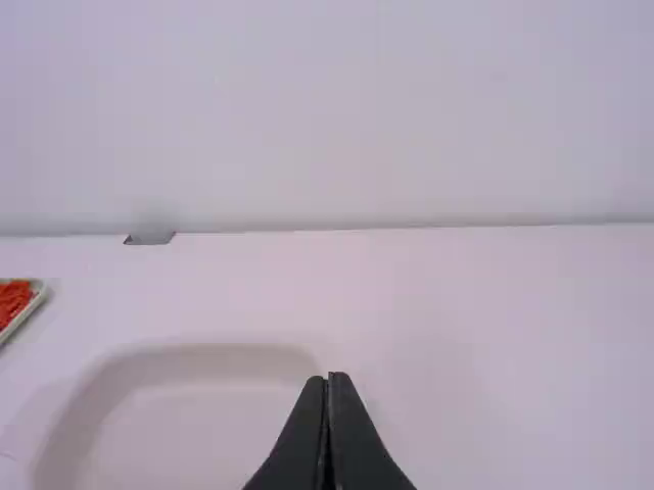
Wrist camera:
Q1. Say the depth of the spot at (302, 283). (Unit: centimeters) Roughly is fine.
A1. 47cm.

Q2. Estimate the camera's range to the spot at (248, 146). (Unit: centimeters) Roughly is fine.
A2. 54cm.

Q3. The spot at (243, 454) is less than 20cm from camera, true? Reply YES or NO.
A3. NO.

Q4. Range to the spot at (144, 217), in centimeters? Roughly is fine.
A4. 59cm.

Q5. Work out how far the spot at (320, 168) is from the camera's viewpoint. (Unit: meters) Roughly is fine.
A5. 0.56m.

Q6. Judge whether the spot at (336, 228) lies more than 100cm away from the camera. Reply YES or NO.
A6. NO.

